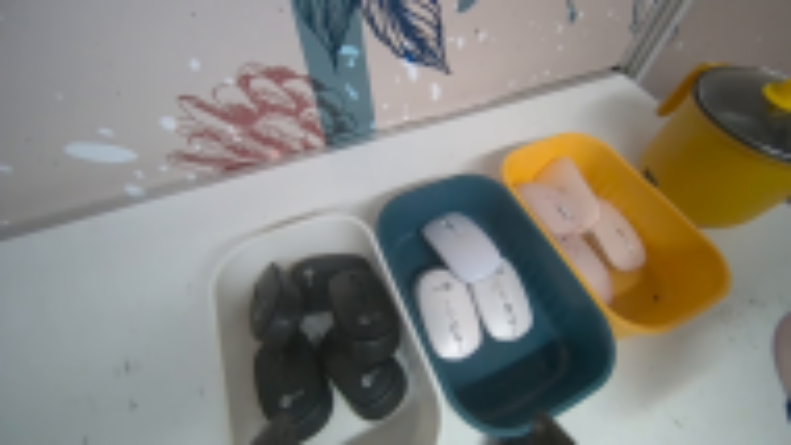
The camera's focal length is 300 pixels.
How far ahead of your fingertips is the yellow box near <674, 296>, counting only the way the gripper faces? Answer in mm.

228

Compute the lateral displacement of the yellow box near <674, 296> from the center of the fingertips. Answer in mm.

right by 312

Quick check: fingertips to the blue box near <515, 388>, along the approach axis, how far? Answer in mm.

151

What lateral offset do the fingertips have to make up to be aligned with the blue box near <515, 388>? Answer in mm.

right by 107

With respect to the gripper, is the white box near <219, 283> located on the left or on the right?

left

